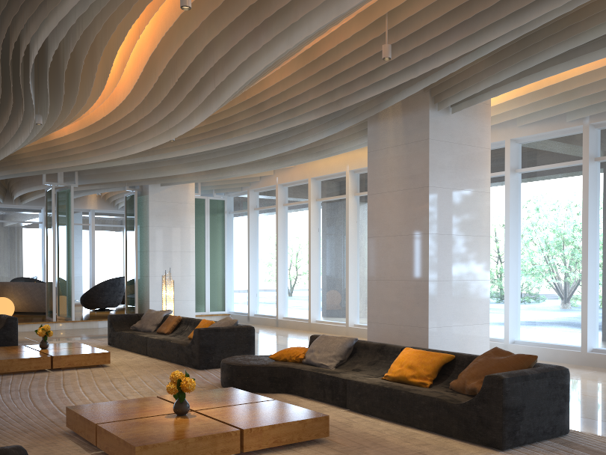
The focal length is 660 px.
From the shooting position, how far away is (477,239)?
30.6ft

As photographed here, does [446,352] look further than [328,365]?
No

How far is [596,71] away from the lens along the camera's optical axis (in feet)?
28.5

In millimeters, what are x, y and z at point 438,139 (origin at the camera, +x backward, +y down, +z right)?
(-8962, -1166, 1819)

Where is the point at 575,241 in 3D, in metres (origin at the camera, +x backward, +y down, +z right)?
(-9.93, 0.21, 4.11)

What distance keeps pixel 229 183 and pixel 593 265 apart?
10.3m

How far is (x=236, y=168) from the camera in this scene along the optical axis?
578 inches

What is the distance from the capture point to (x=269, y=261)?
1700 centimetres

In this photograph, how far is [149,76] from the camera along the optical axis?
30.4ft

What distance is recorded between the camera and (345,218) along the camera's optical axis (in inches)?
571

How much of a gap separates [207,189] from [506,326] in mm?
10001

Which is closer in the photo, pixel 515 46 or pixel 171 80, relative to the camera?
pixel 515 46

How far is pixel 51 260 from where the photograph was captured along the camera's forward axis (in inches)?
624

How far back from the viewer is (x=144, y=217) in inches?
666

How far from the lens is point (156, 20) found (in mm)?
7737

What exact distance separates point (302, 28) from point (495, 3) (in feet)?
5.68

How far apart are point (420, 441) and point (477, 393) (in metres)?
0.68

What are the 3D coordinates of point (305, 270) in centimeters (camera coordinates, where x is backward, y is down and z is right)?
(-1568, 102, 5)

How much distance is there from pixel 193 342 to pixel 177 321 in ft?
6.85

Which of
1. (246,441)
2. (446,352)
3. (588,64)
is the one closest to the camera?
(246,441)

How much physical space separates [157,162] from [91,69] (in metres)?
5.64

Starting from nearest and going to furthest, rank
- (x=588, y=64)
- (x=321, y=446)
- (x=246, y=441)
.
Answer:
(x=246, y=441)
(x=321, y=446)
(x=588, y=64)

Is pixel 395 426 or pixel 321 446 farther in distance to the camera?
pixel 395 426
